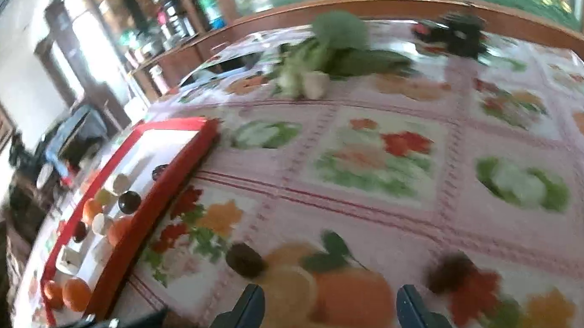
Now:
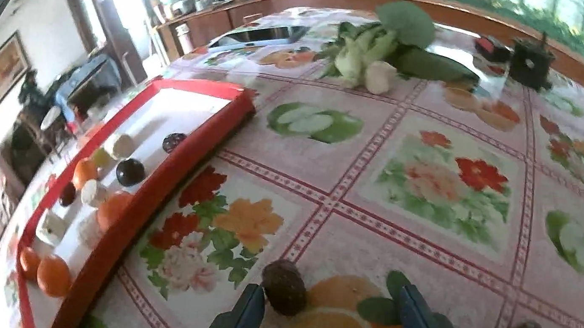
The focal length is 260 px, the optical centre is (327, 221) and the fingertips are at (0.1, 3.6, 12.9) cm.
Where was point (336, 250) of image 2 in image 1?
[283, 225]
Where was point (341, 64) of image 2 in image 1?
[282, 82]
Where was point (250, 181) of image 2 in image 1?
[220, 189]
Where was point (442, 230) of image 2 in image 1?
[369, 194]
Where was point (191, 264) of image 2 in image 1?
[182, 258]
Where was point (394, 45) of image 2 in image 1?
[329, 53]
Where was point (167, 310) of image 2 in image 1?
[168, 297]
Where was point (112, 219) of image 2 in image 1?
[120, 236]
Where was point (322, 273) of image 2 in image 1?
[273, 243]
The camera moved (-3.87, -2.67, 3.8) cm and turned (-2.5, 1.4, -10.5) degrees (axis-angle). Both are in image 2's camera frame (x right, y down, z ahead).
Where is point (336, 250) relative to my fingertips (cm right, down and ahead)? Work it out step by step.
In image 1: (283, 225)
Lens distortion: small
Without the rotation = (283, 225) rotated by (2.5, -1.4, 10.5) degrees = (277, 205)
Disparity in x = 277 - 336 = -59 px
Pixels from centre = 277 - 327 = -50 px
Depth = (focal length · move right - pixels from centre · move ahead) / disparity = (260 · (-3.87) - (-50) · 3.8) / (-59) = (-1006.2 - (-190)) / (-59) = -816.2 / (-59) = 13.8 cm
Right of the camera = (x - centre x) · depth / focal length = (336 - 327) · 13.8 / 260 = 0.5 cm
Down from the camera = (y - centre y) · depth / focal length = (250 - 221) · 13.8 / 260 = 1.5 cm
From the fingertips = (right, down, depth) - fingertips = (0.5, 1.5, 13.8) - (0.1, 3.6, 12.9) = (0.4, -2.1, 0.9) cm
Between the fingers? maybe
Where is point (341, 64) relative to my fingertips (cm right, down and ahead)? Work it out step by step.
In image 1: (282, 82)
Lens distortion: too large to triangulate
Depth ≈ 21.3 cm
Right of the camera ≈ 1.3 cm
Down from the camera ≈ -14.9 cm
From the fingertips = (right, down, depth) - fingertips = (1.3, -14.9, 21.3) - (0.1, 3.6, 12.9) = (1.2, -18.5, 8.4) cm
Between the fingers? no
